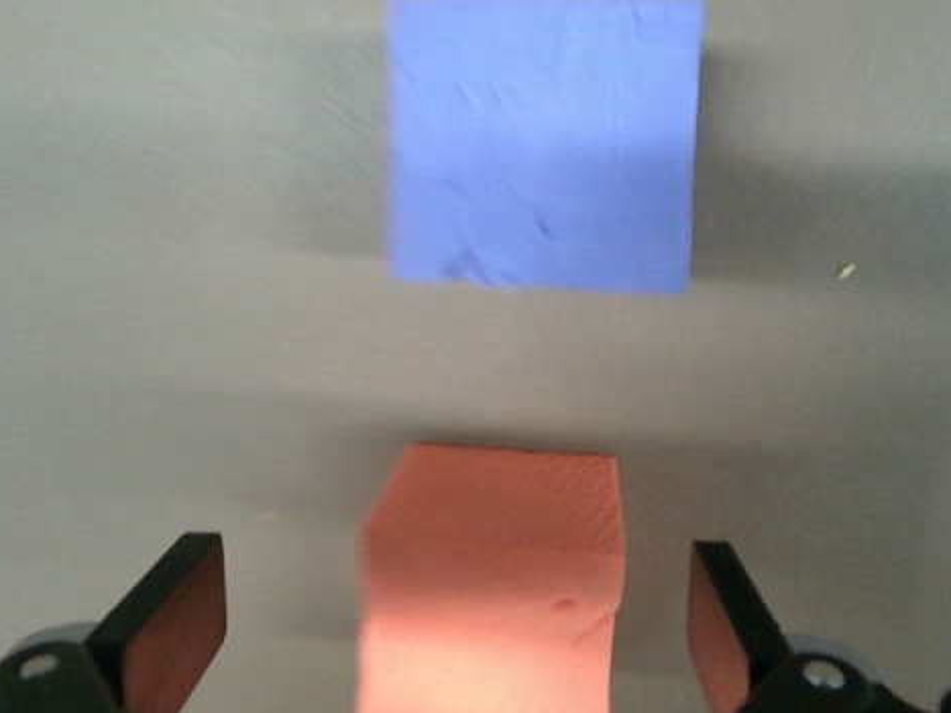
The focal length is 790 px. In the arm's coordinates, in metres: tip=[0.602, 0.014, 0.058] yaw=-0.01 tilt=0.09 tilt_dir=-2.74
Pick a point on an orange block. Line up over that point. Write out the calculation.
Orange block: at (491, 606)
Spot straight below the gripper: (472, 535)
Offset right in the image ≈ 0.005 m
Offset up in the image ≈ -0.014 m
Image right, in the arm's axes = (cos(yaw), sin(yaw)) = (cos(-0.01), sin(-0.01)) = (1.000, -0.010)
Image up, in the arm's axes = (-sin(yaw), cos(yaw)) = (0.010, 1.000)
Move = offset right × image right + offset up × image up = 0.005 × (1.000, -0.010) + (-0.014) × (0.010, 1.000) = (0.005, -0.014) m
Goal = tip + move = (0.602, 0.014) + (0.005, -0.014) = (0.607, 0.000) m
Length of the move = √(0.005² + (-0.014)²) = 0.015 m
Lined up already (within 0.02 m)? 0.015 < 0.02, so yes
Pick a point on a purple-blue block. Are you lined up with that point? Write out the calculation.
Purple-blue block: at (542, 135)
Spot straight below the gripper: (472, 535)
Offset right in the image ≈ 0.018 m
Offset up in the image ≈ 0.092 m
Image right, in the arm's axes = (cos(yaw), sin(yaw)) = (cos(-0.01), sin(-0.01)) = (1.000, -0.010)
Image up, in the arm's axes = (-sin(yaw), cos(yaw)) = (0.010, 1.000)
Move = offset right × image right + offset up × image up = 0.018 × (1.000, -0.010) + 0.092 × (0.010, 1.000) = (0.019, 0.092) m
Goal = tip + move = (0.602, 0.014) + (0.019, 0.092) = (0.621, 0.106) m
Length of the move = √(0.019² + 0.092²) = 0.094 m
Lined up (within 0.02 m)? 0.094 ≥ 0.02, so no
